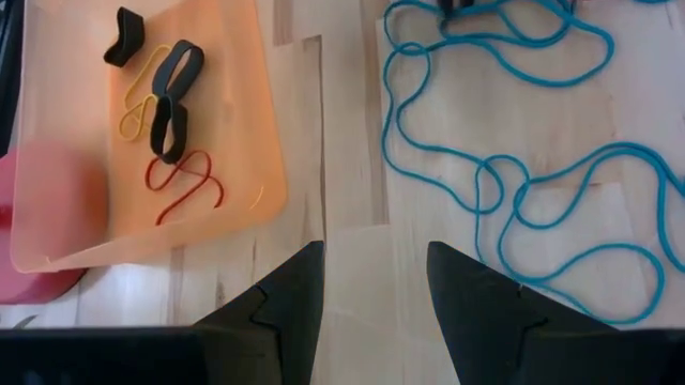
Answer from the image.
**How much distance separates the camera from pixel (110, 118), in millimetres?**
326 millimetres

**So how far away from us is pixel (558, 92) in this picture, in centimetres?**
20.9 centimetres

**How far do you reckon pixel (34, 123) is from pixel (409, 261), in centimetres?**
30.6 centimetres

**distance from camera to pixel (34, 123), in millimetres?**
271 millimetres

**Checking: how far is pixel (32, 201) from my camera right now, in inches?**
10.0 inches

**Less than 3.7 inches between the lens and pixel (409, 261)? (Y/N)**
N

